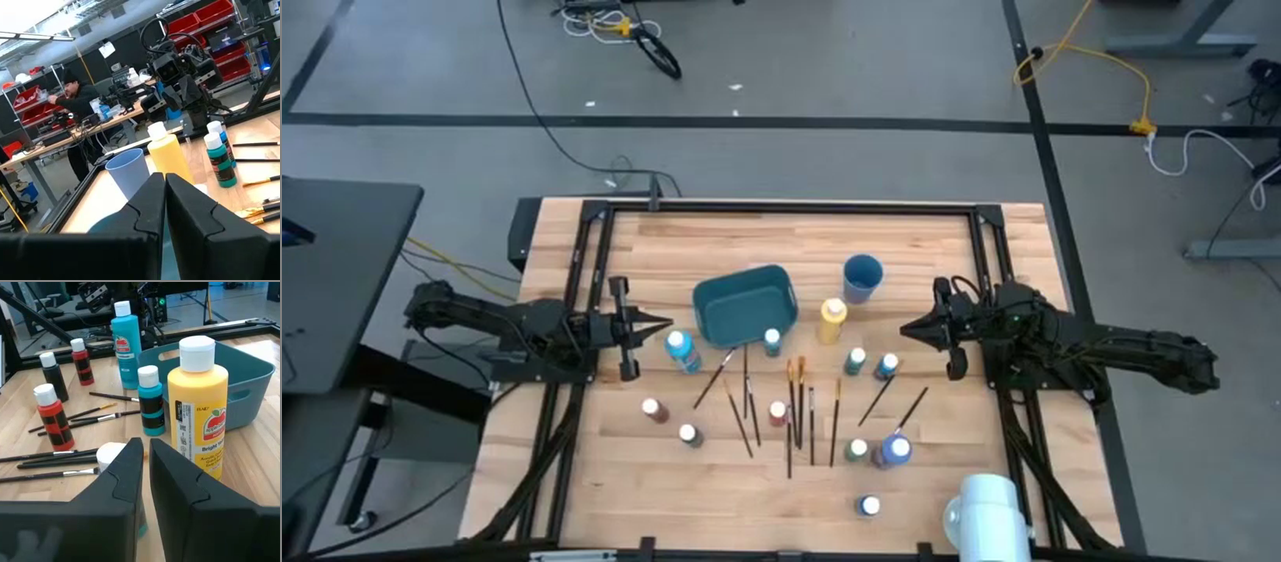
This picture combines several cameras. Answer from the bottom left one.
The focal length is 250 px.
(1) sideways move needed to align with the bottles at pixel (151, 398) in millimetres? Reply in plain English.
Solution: The horizontal offset in the image from the tool tip to the bottles at pixel (151, 398) is 25 millimetres right.
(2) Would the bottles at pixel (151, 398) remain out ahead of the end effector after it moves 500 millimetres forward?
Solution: No
